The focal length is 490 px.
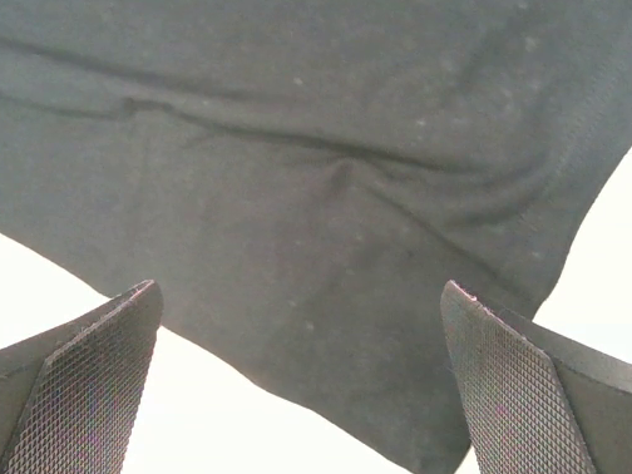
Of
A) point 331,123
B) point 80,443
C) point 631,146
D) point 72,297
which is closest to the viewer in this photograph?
point 80,443

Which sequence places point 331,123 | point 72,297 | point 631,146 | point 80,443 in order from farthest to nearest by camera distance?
point 72,297 > point 331,123 > point 631,146 > point 80,443

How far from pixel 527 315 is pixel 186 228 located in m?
0.17

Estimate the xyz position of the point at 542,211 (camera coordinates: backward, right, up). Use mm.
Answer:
(-206, 94, 11)

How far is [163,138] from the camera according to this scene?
257 mm

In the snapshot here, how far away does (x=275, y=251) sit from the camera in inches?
9.82

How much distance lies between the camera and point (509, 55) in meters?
0.20

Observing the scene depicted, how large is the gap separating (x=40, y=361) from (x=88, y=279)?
22.6cm

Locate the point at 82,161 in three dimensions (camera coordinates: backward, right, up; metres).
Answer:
(-0.277, -0.134, 0.043)

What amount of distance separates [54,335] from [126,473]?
26.3 cm

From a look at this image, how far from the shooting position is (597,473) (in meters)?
0.07

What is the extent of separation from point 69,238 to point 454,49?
0.24 meters

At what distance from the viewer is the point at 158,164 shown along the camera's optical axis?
261 millimetres

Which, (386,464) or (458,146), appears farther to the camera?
(386,464)

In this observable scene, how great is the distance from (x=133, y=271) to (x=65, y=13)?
14.6cm

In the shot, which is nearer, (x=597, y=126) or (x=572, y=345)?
(x=572, y=345)

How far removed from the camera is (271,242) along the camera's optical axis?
9.81 inches

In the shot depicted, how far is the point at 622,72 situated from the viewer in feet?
0.62

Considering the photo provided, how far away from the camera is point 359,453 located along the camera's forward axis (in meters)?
0.26

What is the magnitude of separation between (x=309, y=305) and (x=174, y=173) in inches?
3.89

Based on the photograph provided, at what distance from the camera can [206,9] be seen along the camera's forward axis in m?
0.23

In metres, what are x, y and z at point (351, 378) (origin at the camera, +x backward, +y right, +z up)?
(-0.250, 0.018, -0.071)

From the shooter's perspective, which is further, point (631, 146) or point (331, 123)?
point (331, 123)
